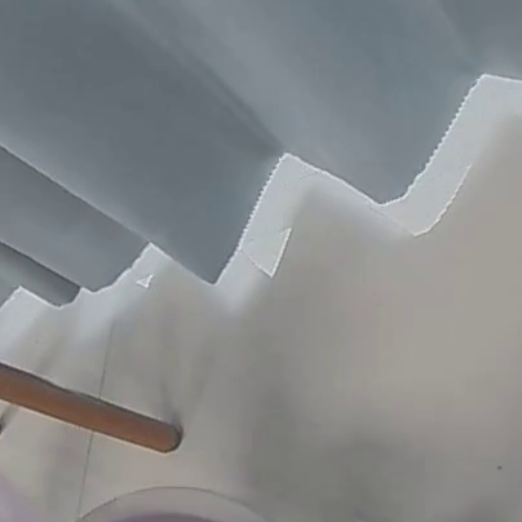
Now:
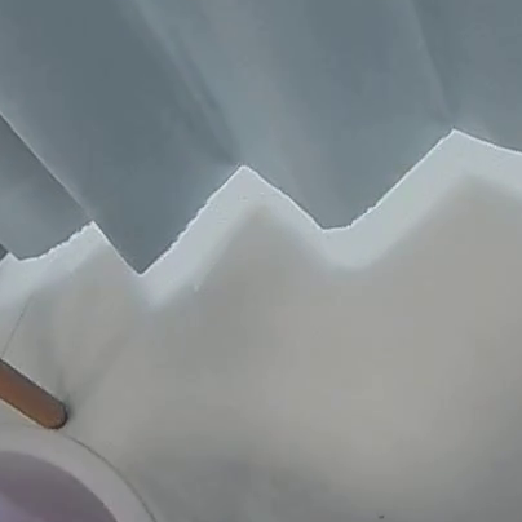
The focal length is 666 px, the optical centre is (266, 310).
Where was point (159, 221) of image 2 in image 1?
[218, 226]
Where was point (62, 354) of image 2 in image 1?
[157, 374]
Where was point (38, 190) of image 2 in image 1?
[94, 228]
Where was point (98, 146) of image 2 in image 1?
[145, 174]
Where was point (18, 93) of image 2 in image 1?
[58, 147]
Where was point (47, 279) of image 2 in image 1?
[123, 305]
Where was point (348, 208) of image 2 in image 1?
[398, 177]
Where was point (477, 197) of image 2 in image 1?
[520, 133]
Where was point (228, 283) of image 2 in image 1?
[300, 270]
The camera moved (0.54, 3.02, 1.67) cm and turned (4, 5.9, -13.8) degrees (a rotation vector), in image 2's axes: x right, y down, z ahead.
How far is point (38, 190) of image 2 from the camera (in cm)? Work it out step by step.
Match in image 1: (94, 228)
Lens distortion: too large to triangulate
Depth by eye ≈ 65.2 cm
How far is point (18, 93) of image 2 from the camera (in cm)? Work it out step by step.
Match in image 1: (58, 147)
Lens distortion: too large to triangulate
Depth by eye ≈ 47.1 cm
